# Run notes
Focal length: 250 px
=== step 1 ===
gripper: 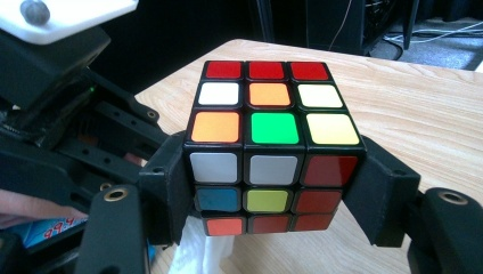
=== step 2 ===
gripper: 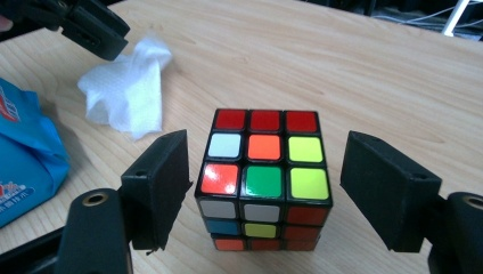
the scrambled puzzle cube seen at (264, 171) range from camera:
88 mm.
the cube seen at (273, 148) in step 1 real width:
55 mm.
